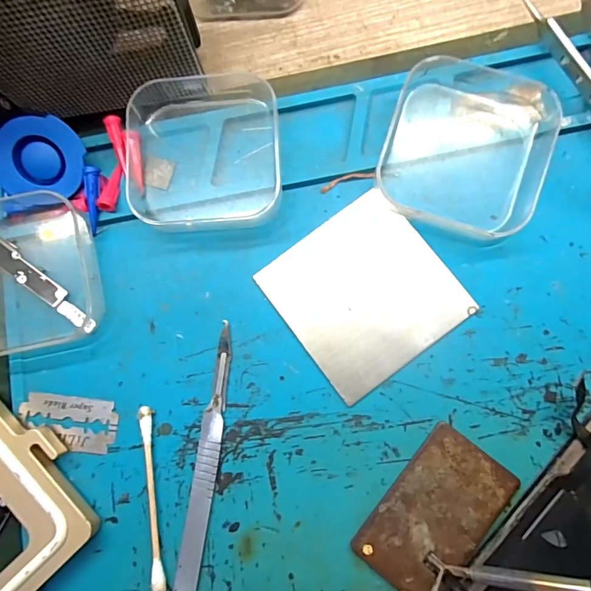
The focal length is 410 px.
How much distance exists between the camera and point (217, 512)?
163 millimetres

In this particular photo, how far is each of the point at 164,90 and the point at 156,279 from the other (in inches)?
3.23

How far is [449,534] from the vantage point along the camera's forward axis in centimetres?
15.4

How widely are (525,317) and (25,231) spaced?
218 millimetres

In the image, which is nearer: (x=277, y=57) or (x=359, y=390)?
(x=359, y=390)

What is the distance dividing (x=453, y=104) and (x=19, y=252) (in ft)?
0.65

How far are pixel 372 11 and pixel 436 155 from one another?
8.2 cm

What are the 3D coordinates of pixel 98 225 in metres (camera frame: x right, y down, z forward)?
(-0.086, -0.031, 0.178)

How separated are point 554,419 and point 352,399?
80 mm

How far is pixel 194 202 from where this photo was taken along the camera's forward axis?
17.5 centimetres

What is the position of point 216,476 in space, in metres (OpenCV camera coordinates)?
(-0.032, 0.073, 0.164)

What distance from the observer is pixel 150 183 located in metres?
0.18

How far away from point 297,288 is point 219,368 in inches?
1.83

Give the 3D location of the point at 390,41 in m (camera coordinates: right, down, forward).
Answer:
(0.045, -0.119, 0.191)

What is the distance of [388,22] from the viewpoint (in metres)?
0.19

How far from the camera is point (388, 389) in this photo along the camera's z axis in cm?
16.5

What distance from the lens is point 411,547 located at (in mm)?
155

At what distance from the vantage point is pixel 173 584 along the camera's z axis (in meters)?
0.16

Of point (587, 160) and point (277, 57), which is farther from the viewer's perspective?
point (277, 57)

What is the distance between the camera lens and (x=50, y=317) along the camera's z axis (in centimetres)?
17.6
